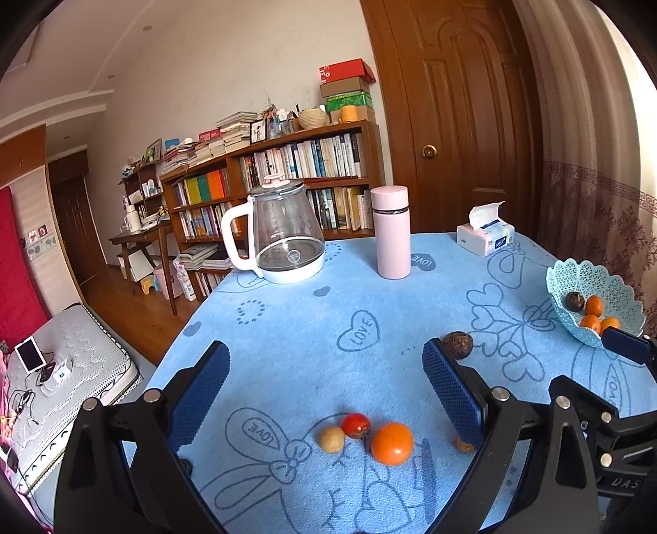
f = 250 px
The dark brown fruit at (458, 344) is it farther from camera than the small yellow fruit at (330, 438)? Yes
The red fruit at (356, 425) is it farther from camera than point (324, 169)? No
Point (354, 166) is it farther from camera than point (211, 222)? No
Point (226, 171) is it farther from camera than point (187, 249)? No
